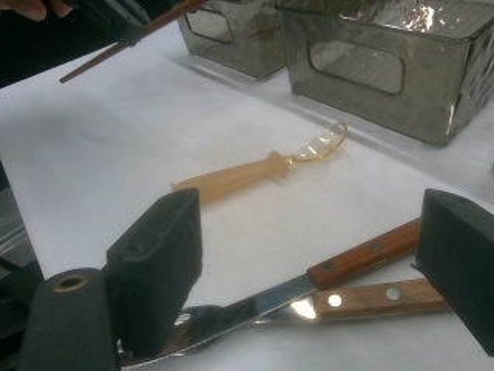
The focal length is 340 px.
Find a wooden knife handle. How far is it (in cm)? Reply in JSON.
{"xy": [391, 246], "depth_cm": 17.0}
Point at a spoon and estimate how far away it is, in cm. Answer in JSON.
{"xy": [221, 181], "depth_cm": 23.2}
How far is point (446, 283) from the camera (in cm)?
8.7
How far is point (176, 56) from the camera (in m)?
0.421
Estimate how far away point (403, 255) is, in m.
0.173
